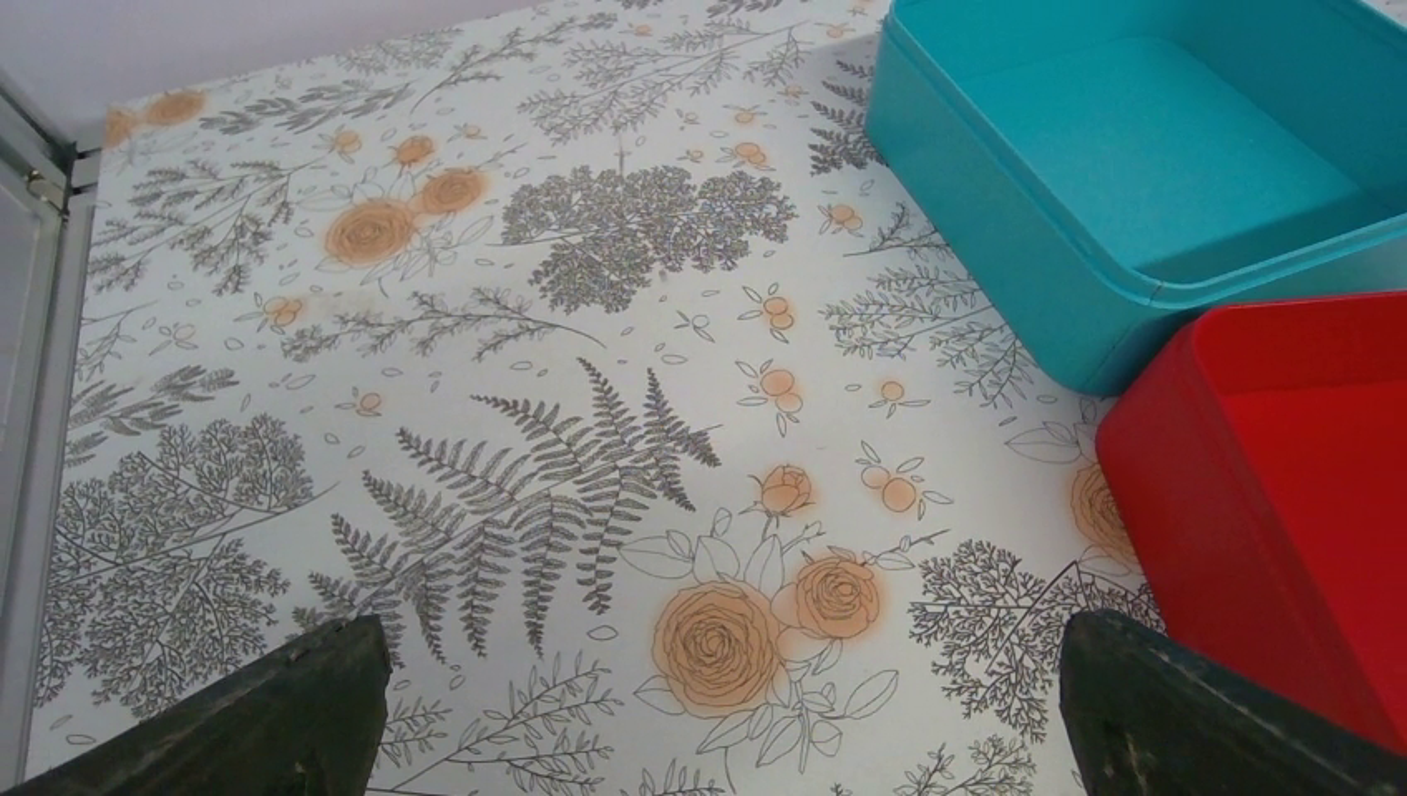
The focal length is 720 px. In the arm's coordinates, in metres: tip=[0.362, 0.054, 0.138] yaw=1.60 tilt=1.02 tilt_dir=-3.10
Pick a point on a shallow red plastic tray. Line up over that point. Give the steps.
Shallow red plastic tray: pixel (1238, 564)
Going straight down, the gripper lands at: (731, 768)
Gap right in the picture ≈ 0.135 m
Gap up in the picture ≈ 0.043 m
Picture right, in the arm's axes = (cos(yaw), sin(yaw)) = (cos(1.60), sin(1.60)) = (-0.029, 1.000)
Picture up, in the arm's axes = (-sin(yaw), cos(yaw)) = (-1.000, -0.029)
Move = gap right · picture right + gap up · picture up = 0.135 · (-0.029, 1.000) + 0.043 · (-1.000, -0.029) = (-0.047, 0.134) m
Goal = tip + move = (0.362, 0.054) + (-0.047, 0.134) = (0.315, 0.188) m
Length of the move = √((-0.047)² + 0.134²) = 0.142 m
Lined up to begin with (within 0.02 m)? 0.142 ≥ 0.02, so no
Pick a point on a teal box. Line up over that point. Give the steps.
Teal box: pixel (1145, 148)
Going straight down, the gripper lands at: (731, 768)
Gap right in the picture ≈ 0.199 m
Gap up in the picture ≈ 0.257 m
Picture right, in the arm's axes = (cos(yaw), sin(yaw)) = (cos(1.60), sin(1.60)) = (-0.029, 1.000)
Picture up, in the arm's axes = (-sin(yaw), cos(yaw)) = (-1.000, -0.029)
Move = gap right · picture right + gap up · picture up = 0.199 · (-0.029, 1.000) + 0.257 · (-1.000, -0.029) = (-0.263, 0.192) m
Goal = tip + move = (0.362, 0.054) + (-0.263, 0.192) = (0.099, 0.246) m
Length of the move = √((-0.263)² + 0.192²) = 0.326 m
Lined up to begin with (within 0.02 m)? 0.326 ≥ 0.02, so no
